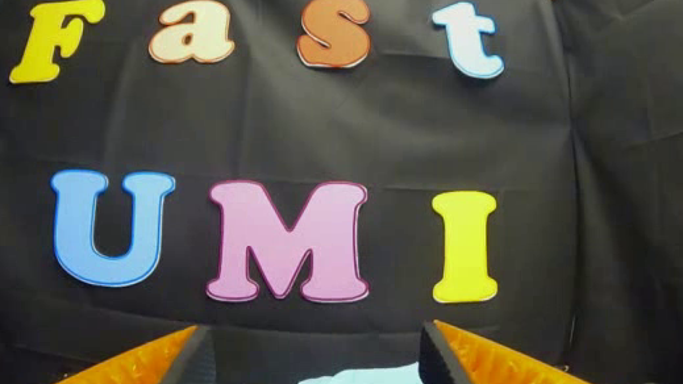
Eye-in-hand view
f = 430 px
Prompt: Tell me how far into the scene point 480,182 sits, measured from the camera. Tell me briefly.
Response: 97.0 cm.

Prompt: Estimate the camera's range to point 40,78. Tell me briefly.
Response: 91.6 cm or so.

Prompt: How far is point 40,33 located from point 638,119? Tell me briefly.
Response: roughly 161.3 cm

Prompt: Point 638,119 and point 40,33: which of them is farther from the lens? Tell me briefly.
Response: Point 40,33 is more distant.

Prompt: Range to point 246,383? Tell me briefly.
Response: The depth is 80.8 cm.

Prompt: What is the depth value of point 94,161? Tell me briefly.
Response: I'd say 88.6 cm.

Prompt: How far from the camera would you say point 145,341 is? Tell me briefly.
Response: 80.3 cm or so.

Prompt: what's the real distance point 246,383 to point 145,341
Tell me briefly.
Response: Approximately 23.6 cm.

